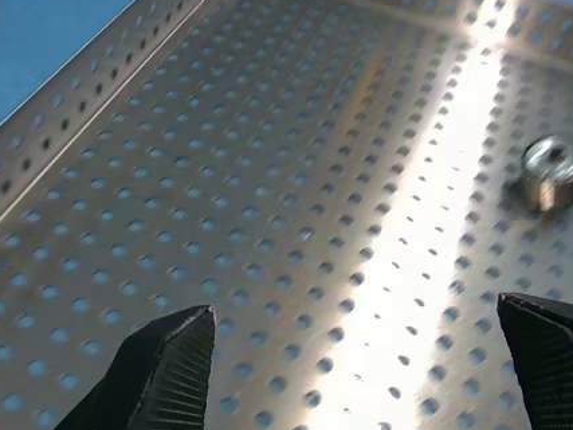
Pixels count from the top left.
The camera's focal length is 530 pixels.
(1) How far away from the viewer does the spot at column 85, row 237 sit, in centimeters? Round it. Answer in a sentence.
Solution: The camera is separated from the spot at column 85, row 237 by 27 centimeters.
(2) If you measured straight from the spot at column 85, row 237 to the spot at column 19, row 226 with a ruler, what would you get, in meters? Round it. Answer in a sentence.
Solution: The spot at column 85, row 237 and the spot at column 19, row 226 sit about 0.03 meters from each other.
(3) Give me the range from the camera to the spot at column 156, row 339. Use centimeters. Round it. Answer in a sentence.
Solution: The z-distance from the camera to the spot at column 156, row 339 is 8 centimeters.
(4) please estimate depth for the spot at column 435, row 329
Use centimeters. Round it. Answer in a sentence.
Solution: Measured from the camera, the spot at column 435, row 329 is 25 centimeters away.
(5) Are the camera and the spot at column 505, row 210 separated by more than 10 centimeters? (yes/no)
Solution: yes
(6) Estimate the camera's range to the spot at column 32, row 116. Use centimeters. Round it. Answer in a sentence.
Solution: The distance between the lens and the spot at column 32, row 116 is 28 centimeters.
